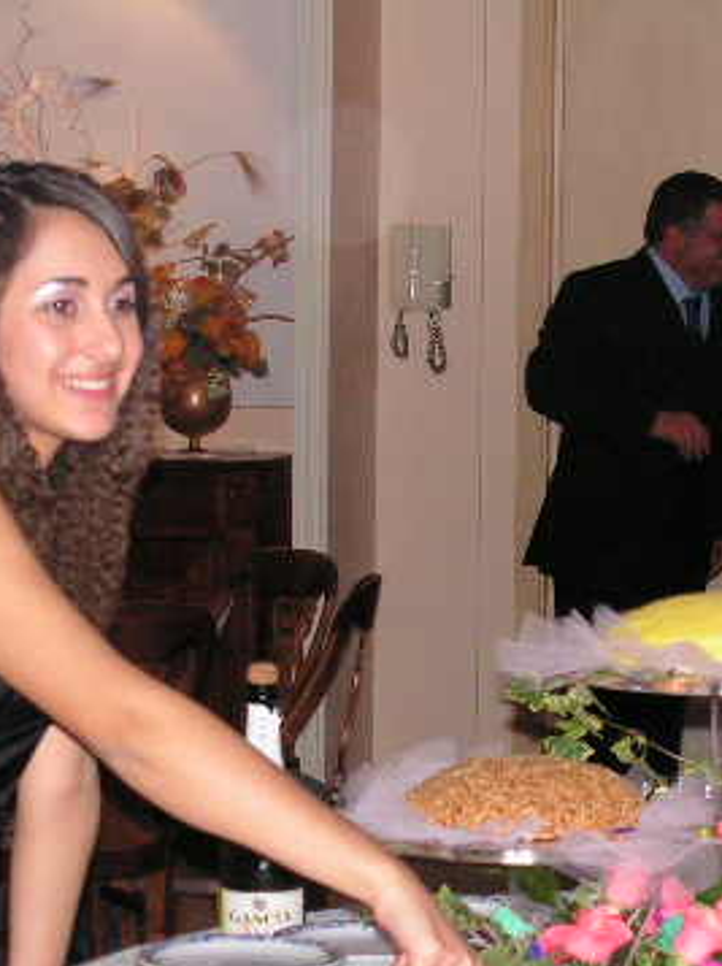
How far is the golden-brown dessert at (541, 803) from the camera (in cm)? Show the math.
Edges: (412, 789), (642, 813)
Physical span ~ 21.6 cm
Apparent span = sqrt((642 - 412)**2 + (813 - 789)**2) = 231 px
Focal length ~ 3150 px
Depth = focal length * physical span / apparent span = 3150 * 21.6 / 231 = 294.5 cm
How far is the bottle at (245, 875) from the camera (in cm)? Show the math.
Edges: (262, 660), (260, 935)
Physical span ~ 28.2 cm
Apparent span = sqrt((262 - 260)**2 + (935 - 660)**2) = 275 px
Depth = focal length * physical span / apparent span = 3150 * 28.2 / 275 = 323.0 cm
